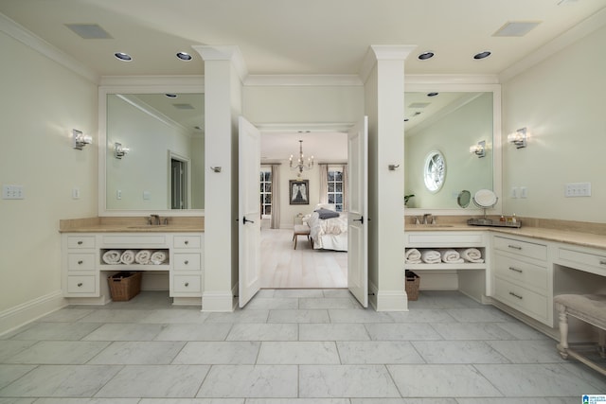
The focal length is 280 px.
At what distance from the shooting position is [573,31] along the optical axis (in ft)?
8.20

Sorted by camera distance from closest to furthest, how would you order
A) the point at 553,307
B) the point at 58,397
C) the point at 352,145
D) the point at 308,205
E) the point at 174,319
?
the point at 58,397
the point at 553,307
the point at 174,319
the point at 352,145
the point at 308,205

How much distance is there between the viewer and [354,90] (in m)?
3.46

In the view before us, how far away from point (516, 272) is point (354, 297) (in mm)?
1588

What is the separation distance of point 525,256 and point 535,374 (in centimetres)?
102

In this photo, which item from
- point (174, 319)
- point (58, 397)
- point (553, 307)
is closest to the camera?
point (58, 397)

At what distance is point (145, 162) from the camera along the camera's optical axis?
3.48 metres

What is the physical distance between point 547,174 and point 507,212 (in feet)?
2.16

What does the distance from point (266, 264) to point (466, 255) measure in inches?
122

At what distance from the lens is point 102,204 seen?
3430mm

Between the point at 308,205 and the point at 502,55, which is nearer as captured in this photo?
the point at 502,55

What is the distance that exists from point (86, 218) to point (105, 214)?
0.22m

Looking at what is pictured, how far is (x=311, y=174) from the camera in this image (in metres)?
10.5

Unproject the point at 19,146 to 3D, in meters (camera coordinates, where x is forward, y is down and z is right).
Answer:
(2.52, -0.51, -2.57)

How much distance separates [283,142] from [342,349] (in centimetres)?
625

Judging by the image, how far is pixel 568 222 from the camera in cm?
261

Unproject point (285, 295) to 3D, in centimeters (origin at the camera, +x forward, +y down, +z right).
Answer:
(333, 112, -21)

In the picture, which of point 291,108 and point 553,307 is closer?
point 553,307

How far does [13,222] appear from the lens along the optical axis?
2471 millimetres

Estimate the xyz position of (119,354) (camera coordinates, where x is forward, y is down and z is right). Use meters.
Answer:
(2.07, 1.13, -1.36)

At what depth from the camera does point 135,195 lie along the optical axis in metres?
3.45

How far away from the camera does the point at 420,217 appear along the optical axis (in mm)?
3496
